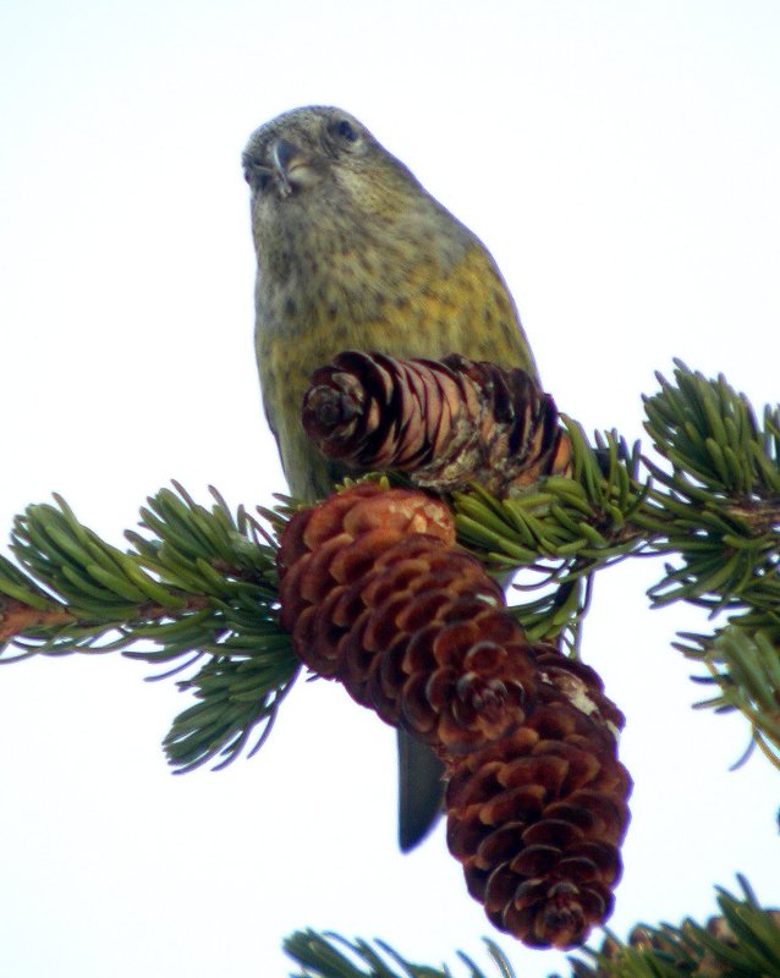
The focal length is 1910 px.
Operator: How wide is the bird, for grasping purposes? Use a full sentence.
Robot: To grasp the bird, the gripper must open about 4.5 cm.
